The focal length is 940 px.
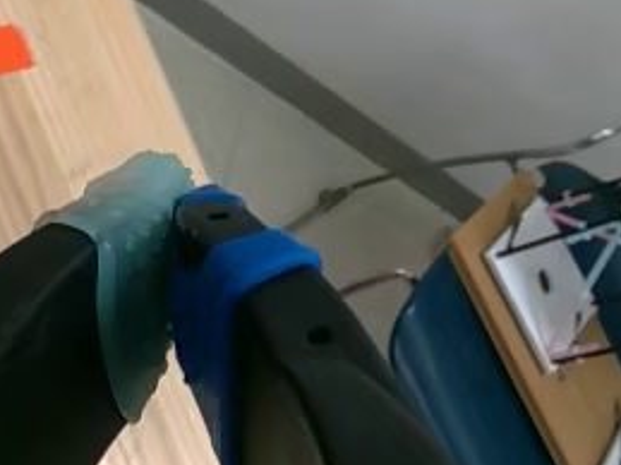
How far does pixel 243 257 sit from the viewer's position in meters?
0.105

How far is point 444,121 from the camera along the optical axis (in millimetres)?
1490

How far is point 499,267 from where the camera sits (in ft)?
3.378

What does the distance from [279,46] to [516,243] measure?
21.23 inches

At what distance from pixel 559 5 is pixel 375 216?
524 mm

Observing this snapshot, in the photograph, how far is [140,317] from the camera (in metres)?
0.118

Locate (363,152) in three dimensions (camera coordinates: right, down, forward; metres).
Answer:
(0.088, -0.138, 1.605)

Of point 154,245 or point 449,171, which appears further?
point 449,171

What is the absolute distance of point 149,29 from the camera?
4.544ft

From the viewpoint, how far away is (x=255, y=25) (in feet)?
4.553

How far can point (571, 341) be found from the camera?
3.585ft

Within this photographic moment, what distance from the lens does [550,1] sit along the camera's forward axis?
1.227 metres

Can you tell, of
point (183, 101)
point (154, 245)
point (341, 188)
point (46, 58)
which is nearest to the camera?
point (154, 245)

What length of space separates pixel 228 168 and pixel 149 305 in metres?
1.316

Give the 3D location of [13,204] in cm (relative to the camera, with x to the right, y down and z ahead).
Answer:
(-12.0, -1.1, 37.3)

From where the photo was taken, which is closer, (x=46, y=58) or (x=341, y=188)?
(x=46, y=58)

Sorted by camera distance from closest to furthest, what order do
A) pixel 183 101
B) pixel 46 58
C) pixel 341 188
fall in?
pixel 46 58 < pixel 183 101 < pixel 341 188

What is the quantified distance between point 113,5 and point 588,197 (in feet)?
2.599

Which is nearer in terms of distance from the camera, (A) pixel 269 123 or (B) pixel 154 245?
(B) pixel 154 245

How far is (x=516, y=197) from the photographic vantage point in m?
1.115

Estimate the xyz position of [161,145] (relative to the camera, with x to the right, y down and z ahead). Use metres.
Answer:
(-0.069, -0.041, 0.431)

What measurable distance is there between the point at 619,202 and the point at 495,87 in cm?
34.0

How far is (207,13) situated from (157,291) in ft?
4.283
